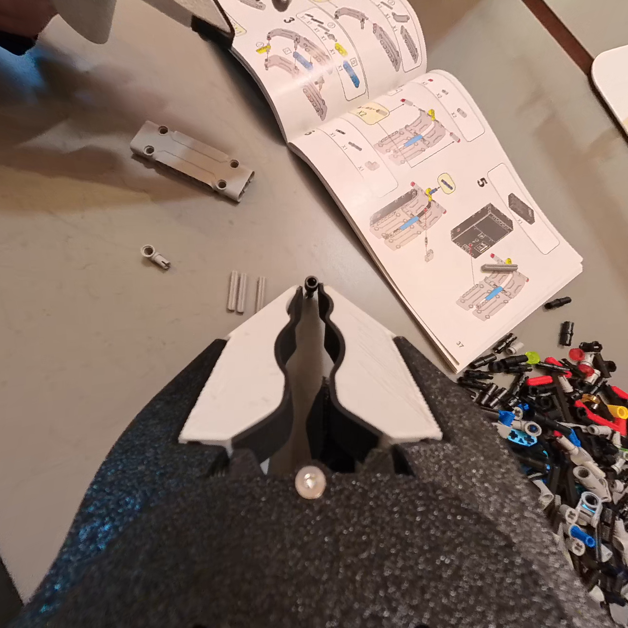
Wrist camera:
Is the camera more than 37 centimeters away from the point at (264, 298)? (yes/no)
No.
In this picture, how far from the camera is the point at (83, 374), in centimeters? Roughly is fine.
14 centimeters or so.
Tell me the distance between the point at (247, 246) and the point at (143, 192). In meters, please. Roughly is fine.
Around 0.07 meters, point to point.
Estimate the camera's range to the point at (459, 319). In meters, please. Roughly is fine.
Maybe 0.17 meters.
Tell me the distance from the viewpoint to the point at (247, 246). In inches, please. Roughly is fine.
The camera is 6 inches from the point at (247, 246).
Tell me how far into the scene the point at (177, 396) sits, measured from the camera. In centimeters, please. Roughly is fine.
7 centimeters or so.
